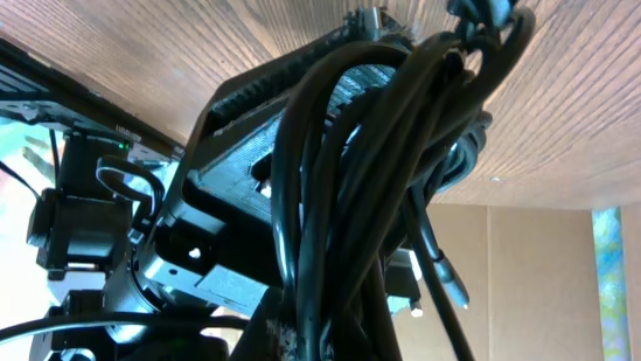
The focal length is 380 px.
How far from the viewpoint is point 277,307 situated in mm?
80

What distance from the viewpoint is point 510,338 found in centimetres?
79.5

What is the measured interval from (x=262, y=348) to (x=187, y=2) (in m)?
0.21

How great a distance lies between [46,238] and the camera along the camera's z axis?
1.111 ft

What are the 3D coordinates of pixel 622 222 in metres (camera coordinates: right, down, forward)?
(0.581, 0.081, 0.739)

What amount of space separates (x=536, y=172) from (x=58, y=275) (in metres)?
0.58

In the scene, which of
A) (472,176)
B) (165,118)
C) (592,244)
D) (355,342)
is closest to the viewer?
(355,342)

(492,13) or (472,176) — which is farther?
(472,176)

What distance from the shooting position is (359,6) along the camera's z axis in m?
0.21

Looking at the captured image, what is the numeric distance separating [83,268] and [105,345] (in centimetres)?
17.1

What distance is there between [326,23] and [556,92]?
0.19m

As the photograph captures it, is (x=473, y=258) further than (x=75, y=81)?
Yes

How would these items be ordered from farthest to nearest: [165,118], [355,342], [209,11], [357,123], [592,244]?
[592,244]
[165,118]
[209,11]
[357,123]
[355,342]

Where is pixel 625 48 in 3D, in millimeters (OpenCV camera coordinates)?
(184, -80, 230)

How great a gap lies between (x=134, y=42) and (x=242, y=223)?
198mm

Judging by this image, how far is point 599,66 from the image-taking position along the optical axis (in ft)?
0.82

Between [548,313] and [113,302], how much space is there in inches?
33.75

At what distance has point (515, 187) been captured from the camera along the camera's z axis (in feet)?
2.11

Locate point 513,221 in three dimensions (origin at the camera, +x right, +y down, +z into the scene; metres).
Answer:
(0.424, 0.090, 0.845)

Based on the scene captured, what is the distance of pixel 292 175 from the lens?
0.08 metres

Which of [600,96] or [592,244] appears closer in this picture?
[600,96]

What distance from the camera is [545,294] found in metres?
0.80

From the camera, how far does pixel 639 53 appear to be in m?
0.23
